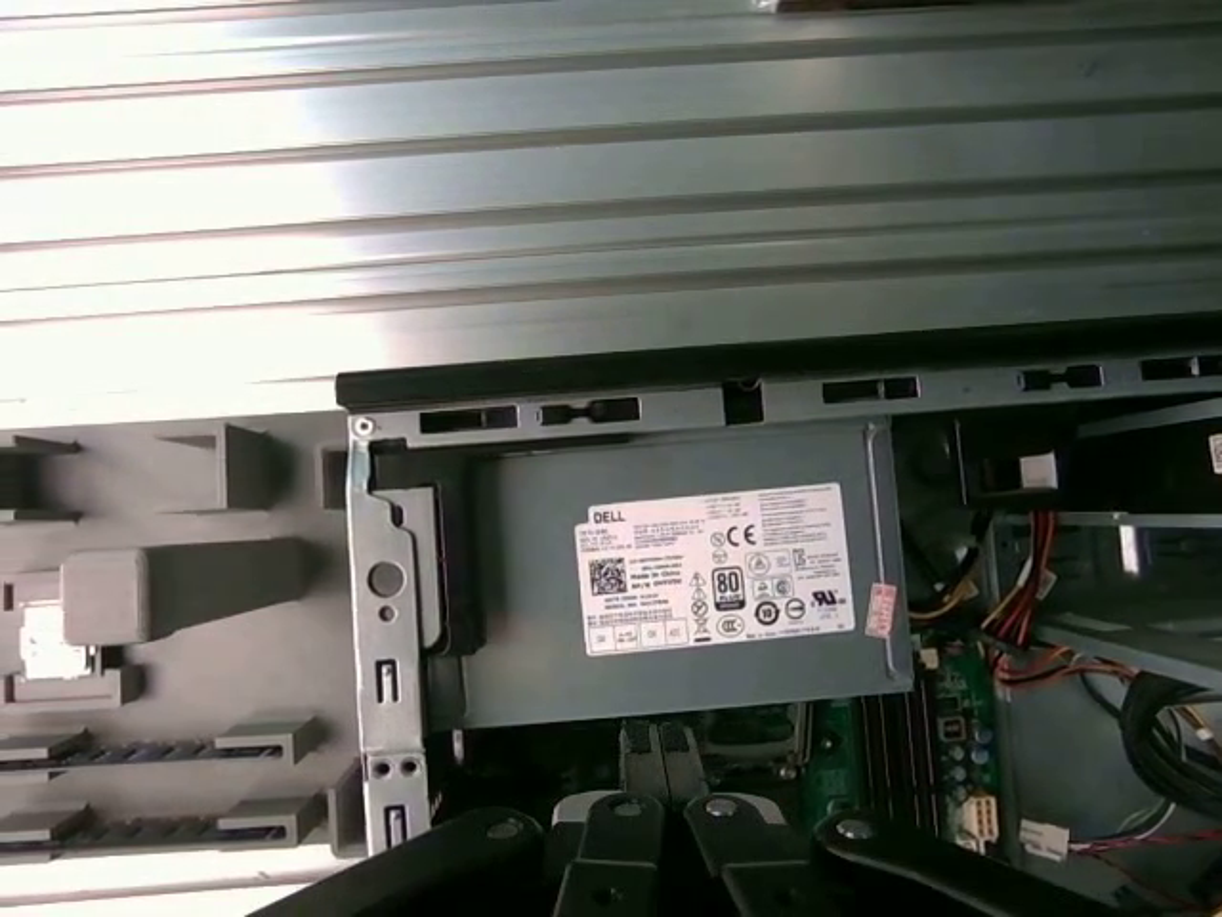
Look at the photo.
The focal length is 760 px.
### What's the actual width across the power supply label at (711, 568) (inches)? Reply in plain English.
The power supply label at (711, 568) has a width of 1.7 inches.

### Where along the depth axis is the power supply label at (711, 568), counting from the camera (inches)? Reply in plain English.
The power supply label at (711, 568) is at a depth of 8.5 inches.

### The grey holder block at (243, 449) — depth (inches)? Reply in plain English.
The camera is separated from the grey holder block at (243, 449) by 13.6 inches.

### Before I go further, how long is the power supply label at (711, 568) (inches)? Reply in plain English.
The overall length of the power supply label at (711, 568) works out to 3.0 inches.

### distance from the grey holder block at (243, 449) to the power supply label at (711, 568) (inches)? Reply in plain English.
The distance of the grey holder block at (243, 449) from the power supply label at (711, 568) is about 9.4 inches.

